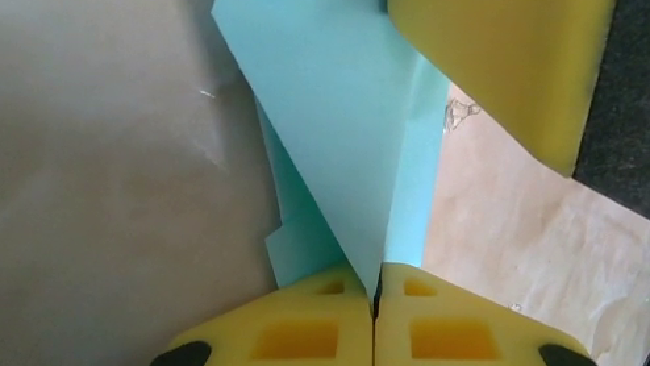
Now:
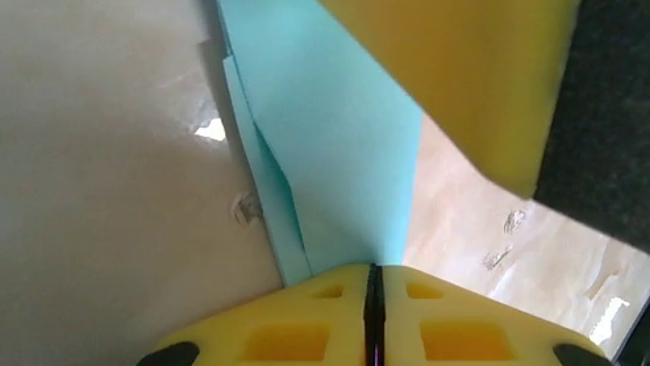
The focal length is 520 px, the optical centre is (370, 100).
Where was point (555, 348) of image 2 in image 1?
on the gripper
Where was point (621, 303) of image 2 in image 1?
out of view
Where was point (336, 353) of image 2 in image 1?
on the gripper
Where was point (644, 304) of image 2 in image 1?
out of view
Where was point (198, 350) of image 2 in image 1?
on the gripper
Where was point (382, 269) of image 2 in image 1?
on the gripper
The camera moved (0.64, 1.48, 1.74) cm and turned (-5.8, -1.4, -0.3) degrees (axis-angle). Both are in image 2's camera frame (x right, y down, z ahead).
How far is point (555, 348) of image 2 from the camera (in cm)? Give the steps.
Same point in image 1: it moves with the camera, so can't triangulate
Depth by eye ≈ 6.3 cm
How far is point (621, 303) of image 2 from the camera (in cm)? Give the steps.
Same point in image 1: out of view, so can't triangulate
Depth by eye ≈ 23.2 cm
